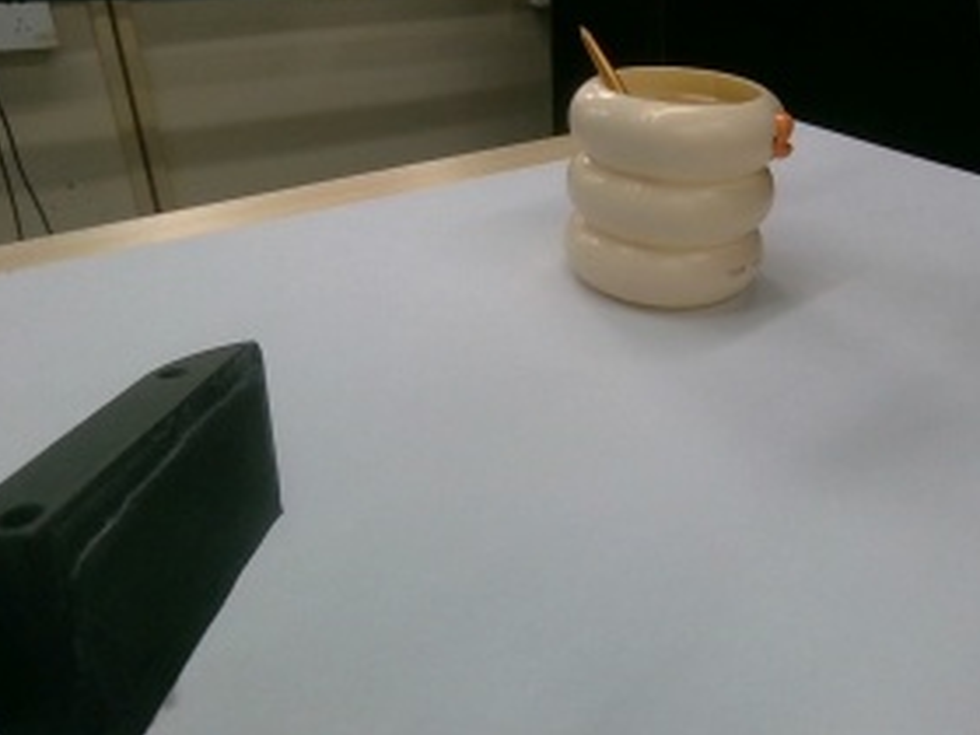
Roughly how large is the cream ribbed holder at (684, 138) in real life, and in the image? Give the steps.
Real size ~ 9.6 cm
Edge pixels: (568, 187), (771, 187)
Size in pixels = 771 - 568 = 203 px
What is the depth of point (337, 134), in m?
1.67
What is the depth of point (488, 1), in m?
1.79
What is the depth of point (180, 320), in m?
0.34
